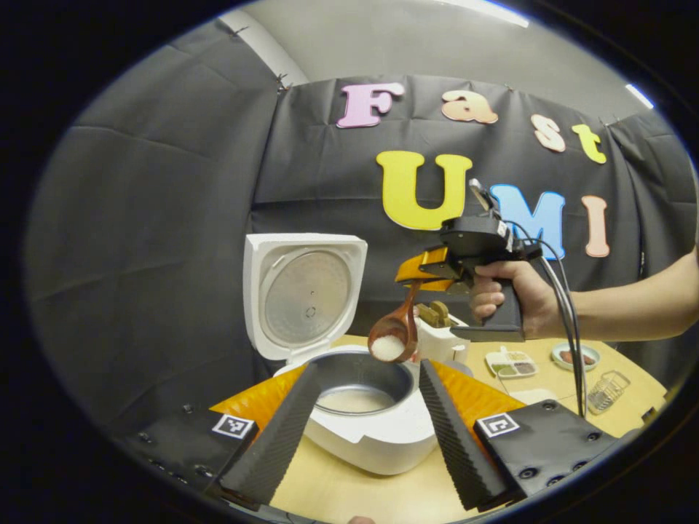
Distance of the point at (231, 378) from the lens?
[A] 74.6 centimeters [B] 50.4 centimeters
A

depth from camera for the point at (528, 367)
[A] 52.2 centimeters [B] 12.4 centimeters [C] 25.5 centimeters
A

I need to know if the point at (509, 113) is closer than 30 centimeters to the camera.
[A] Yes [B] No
B

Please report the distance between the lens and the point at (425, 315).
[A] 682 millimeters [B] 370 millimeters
A

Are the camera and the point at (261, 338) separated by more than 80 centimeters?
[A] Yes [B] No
B

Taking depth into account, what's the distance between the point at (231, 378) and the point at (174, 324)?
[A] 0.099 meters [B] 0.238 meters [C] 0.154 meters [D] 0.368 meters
D

